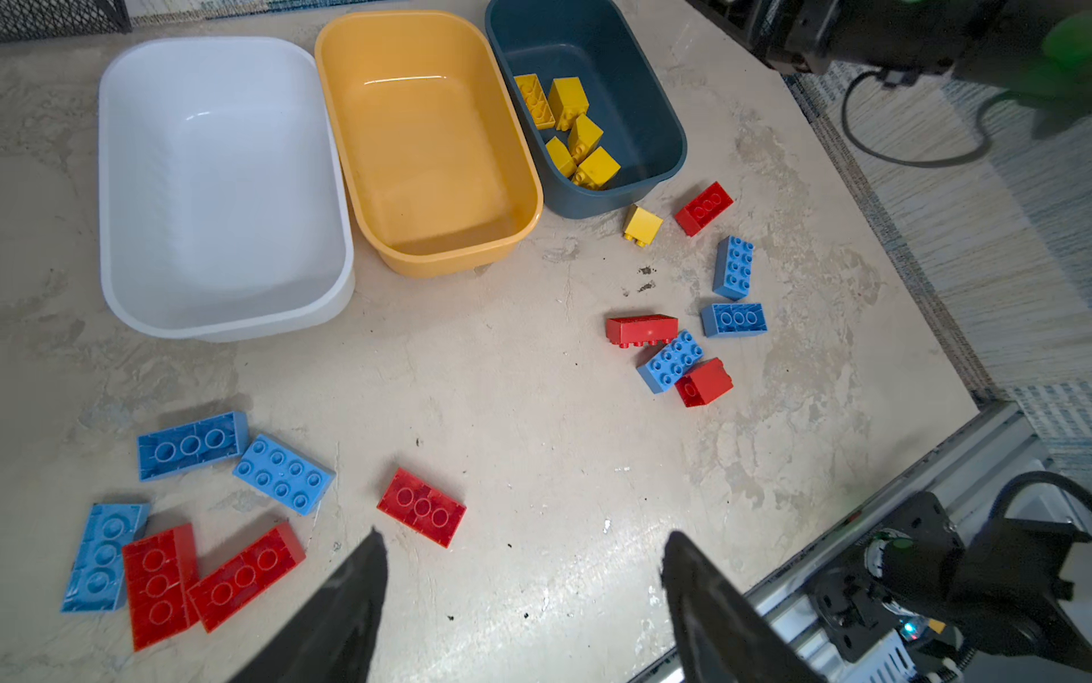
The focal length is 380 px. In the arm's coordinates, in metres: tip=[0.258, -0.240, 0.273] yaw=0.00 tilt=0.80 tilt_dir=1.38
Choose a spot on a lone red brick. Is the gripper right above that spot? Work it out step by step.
Lone red brick: at (422, 507)
Where the gripper would land: (463, 487)
Offset right in the image ~ -0.034 m
Offset up in the image ~ -0.013 m
Image right, in the arm's axes = (cos(yaw), sin(yaw)) = (cos(0.00), sin(0.00)) = (1.000, 0.000)
Image up, in the arm's axes = (-sin(yaw), cos(yaw)) = (0.000, 1.000)
Move = offset right * image right + offset up * image up = -0.034 * (1.000, 0.000) + (-0.013) * (0.000, 1.000) = (-0.034, -0.013) m
Target = tip + move = (0.258, -0.240) + (-0.034, -0.013) = (0.224, -0.253) m
Distance to move = sqrt((-0.034)**2 + (-0.013)**2) = 0.036 m
Lined up (within 0.02 m)? 0.036 >= 0.02, so no
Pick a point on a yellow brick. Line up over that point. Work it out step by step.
Yellow brick: at (641, 226)
Where the gripper would land: (463, 487)
Offset right in the image ~ 0.180 m
Offset up in the image ~ 0.249 m
Image right, in the arm's axes = (cos(yaw), sin(yaw)) = (cos(0.00), sin(0.00)) = (1.000, 0.000)
Image up, in the arm's axes = (-sin(yaw), cos(yaw)) = (0.000, 1.000)
Move = offset right * image right + offset up * image up = 0.180 * (1.000, 0.000) + 0.249 * (0.000, 1.000) = (0.180, 0.249) m
Target = tip + move = (0.258, -0.240) + (0.180, 0.249) = (0.438, 0.009) m
Distance to move = sqrt(0.180**2 + 0.249**2) = 0.307 m
Lined up before the move (within 0.02 m)? 0.307 >= 0.02, so no
